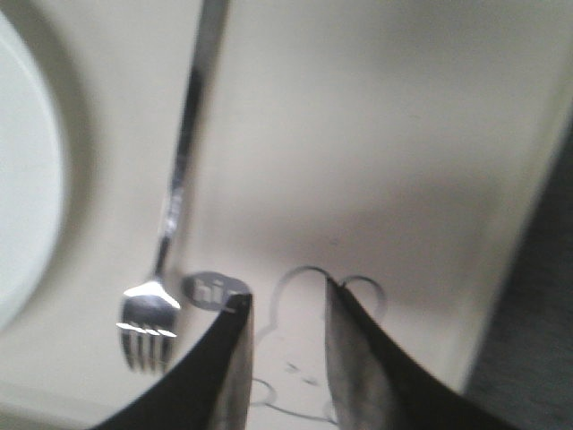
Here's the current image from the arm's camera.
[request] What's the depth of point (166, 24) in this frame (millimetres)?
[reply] ~182 mm
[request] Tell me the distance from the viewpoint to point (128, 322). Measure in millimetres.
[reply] ~192 mm
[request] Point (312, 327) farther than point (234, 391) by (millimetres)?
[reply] ~116 mm
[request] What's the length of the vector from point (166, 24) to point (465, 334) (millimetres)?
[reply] ~180 mm
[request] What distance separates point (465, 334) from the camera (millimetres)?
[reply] ~189 mm
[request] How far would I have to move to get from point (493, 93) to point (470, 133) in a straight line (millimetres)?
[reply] ~18 mm
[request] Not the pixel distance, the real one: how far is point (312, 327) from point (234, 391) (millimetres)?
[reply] ~120 mm
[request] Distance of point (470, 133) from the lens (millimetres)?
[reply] ~180 mm
